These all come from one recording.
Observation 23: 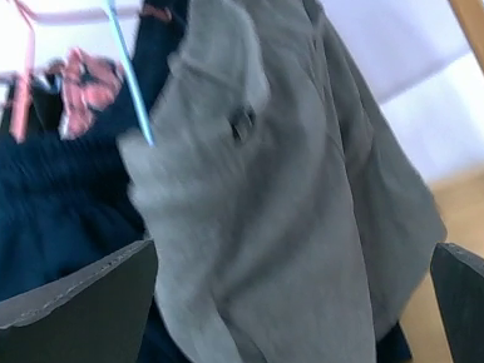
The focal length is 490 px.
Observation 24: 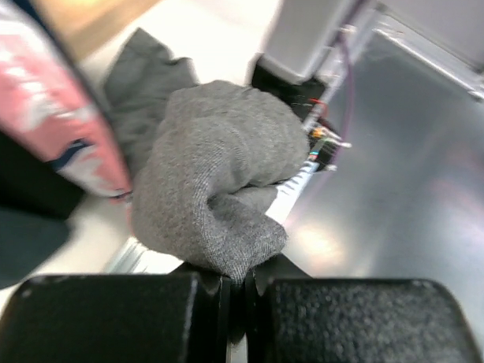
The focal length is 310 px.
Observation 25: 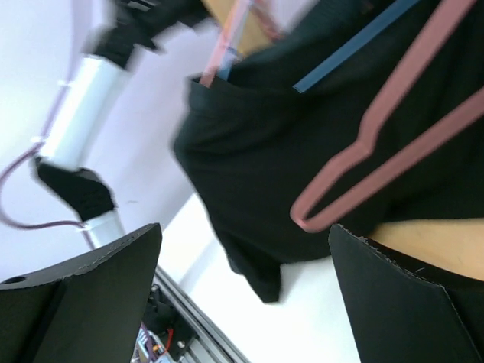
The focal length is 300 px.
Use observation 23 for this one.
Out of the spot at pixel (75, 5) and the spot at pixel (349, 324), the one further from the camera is the spot at pixel (75, 5).
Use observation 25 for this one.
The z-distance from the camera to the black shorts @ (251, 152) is 35.0 centimeters.
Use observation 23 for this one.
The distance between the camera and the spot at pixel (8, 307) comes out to 9.2 centimeters.
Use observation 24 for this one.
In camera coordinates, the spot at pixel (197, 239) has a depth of 9.1 centimeters.
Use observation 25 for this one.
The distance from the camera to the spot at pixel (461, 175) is 43.4 centimeters.
